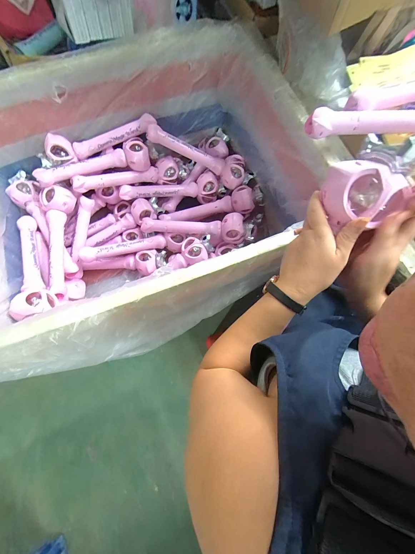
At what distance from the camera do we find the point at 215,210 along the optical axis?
775 millimetres

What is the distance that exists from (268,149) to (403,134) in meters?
0.29

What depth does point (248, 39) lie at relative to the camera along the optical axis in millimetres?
568

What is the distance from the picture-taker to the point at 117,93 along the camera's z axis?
0.61 m

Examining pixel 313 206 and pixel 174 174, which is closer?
pixel 313 206

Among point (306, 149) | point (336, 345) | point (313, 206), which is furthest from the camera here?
point (306, 149)

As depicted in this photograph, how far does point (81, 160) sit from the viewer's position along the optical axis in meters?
0.70

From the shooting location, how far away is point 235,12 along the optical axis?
614mm

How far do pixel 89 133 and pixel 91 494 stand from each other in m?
1.28

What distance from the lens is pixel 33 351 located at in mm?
365

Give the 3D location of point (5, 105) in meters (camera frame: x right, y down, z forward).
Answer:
(-0.499, -0.424, 0.560)

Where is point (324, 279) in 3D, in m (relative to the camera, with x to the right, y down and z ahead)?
(0.146, 0.003, 0.282)

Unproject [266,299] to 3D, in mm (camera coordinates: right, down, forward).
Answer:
(82, 31, 311)

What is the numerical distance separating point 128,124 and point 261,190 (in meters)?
0.46

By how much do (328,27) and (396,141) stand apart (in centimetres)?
27.6

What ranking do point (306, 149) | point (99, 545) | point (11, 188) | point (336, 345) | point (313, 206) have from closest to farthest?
1. point (336, 345)
2. point (313, 206)
3. point (306, 149)
4. point (11, 188)
5. point (99, 545)

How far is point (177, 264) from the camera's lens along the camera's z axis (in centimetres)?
73.3

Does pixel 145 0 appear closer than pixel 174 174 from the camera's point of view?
Yes

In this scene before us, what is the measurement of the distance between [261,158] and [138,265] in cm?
51.0

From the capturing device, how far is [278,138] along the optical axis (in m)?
0.59

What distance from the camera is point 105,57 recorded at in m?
0.56

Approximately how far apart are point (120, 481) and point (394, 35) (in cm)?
160.2

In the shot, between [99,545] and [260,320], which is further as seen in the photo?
[99,545]
